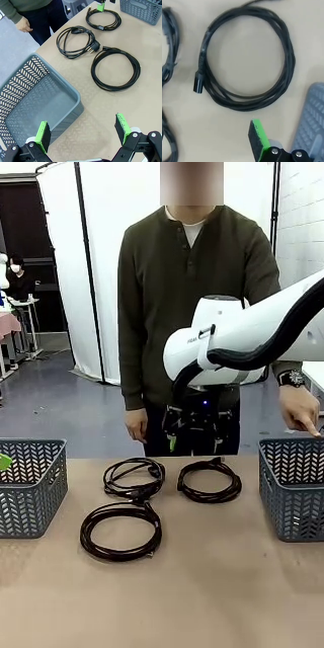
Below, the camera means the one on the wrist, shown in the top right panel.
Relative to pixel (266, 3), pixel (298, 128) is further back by 55 mm.
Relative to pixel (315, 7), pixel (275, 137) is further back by 56 mm.
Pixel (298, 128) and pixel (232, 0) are 259 mm apart.
